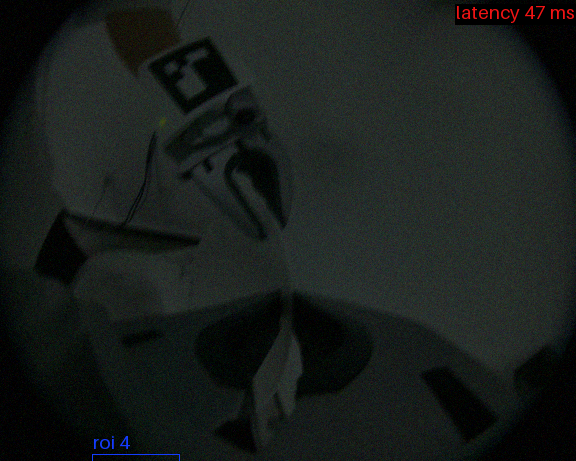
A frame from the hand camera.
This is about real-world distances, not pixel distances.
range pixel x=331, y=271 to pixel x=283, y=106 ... 668 millimetres
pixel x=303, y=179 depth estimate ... 646 millimetres
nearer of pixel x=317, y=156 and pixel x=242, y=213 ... pixel x=242, y=213
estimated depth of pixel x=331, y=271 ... 444 millimetres
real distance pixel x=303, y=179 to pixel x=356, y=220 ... 350 millimetres
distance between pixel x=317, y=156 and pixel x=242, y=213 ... 596 millimetres
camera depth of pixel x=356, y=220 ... 406 millimetres
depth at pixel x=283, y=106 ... 449 millimetres
